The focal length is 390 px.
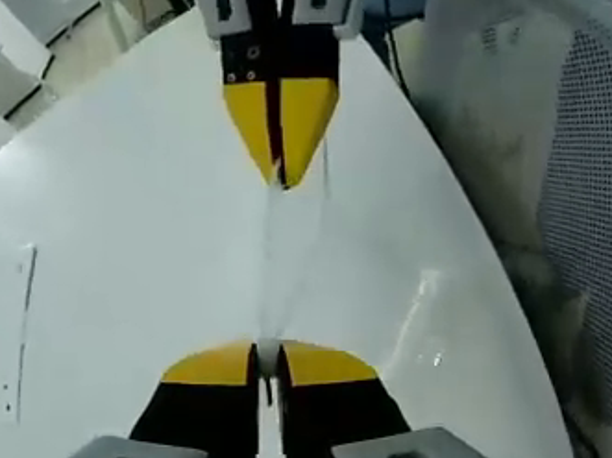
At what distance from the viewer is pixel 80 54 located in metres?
3.108

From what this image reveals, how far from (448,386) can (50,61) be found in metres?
4.789

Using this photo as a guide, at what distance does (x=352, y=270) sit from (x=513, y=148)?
16.5 centimetres

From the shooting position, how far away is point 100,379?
367 millimetres

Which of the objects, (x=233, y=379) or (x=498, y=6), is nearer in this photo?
(x=233, y=379)

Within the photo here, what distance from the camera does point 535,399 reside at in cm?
22.1

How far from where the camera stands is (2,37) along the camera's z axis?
2.775 meters

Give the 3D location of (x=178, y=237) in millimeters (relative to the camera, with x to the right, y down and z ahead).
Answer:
(-139, 12, 417)

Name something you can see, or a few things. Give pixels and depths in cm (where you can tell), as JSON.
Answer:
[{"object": "clear plastic zip bag", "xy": [270, 270]}, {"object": "white desk", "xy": [102, 289], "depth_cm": 42.7}]

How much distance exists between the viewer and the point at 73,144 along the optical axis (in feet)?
2.095

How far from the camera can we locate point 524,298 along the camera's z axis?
0.279 metres

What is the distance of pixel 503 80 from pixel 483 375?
8.62 inches

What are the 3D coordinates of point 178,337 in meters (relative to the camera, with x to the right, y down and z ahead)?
(-0.120, 0.109, 0.358)

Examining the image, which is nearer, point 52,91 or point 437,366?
point 437,366

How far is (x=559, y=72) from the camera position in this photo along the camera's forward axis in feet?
0.698

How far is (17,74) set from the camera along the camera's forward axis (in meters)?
2.967

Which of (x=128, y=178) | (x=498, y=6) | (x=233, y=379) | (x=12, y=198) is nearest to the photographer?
(x=233, y=379)

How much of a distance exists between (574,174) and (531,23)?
0.110 meters
